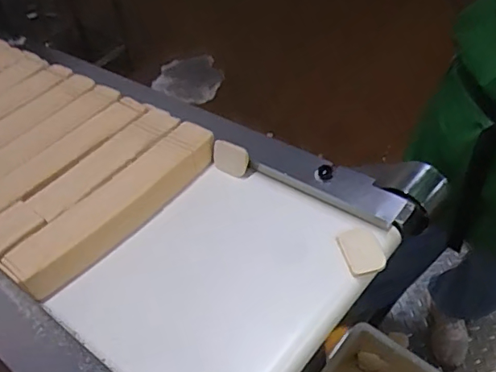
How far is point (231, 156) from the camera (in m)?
0.864
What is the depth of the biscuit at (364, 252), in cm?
72.5
